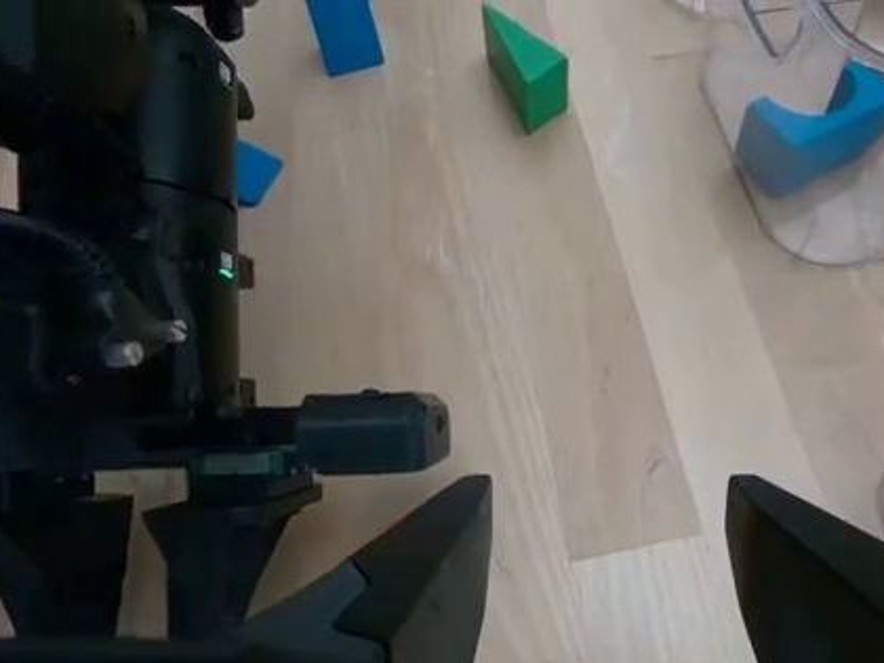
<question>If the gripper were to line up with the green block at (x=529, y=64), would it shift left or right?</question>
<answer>Left, as far as I can tell.</answer>
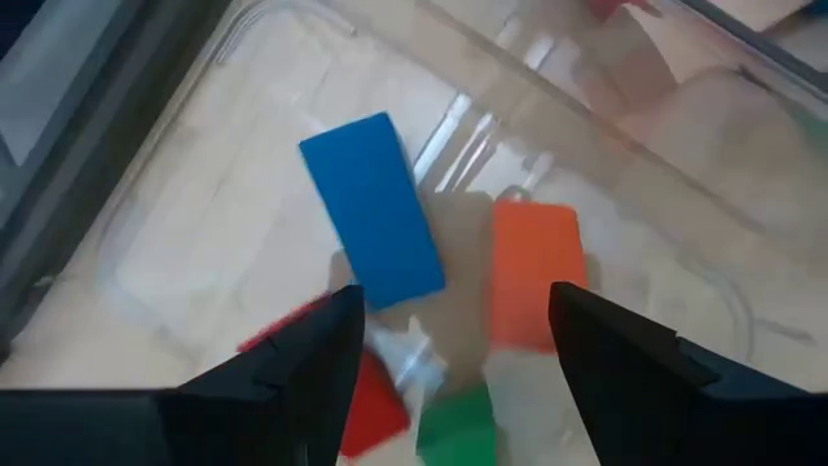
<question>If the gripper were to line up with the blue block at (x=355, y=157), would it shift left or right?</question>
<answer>Left, as far as I can tell.</answer>
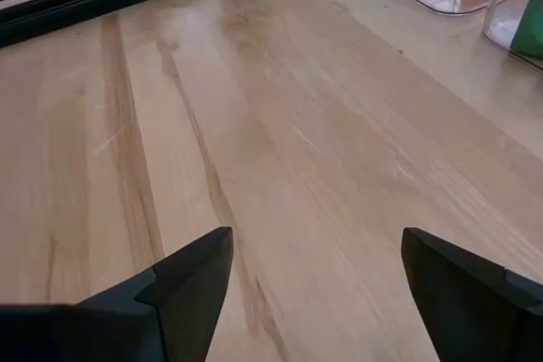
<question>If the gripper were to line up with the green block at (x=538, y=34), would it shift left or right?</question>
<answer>Right, as far as I can tell.</answer>
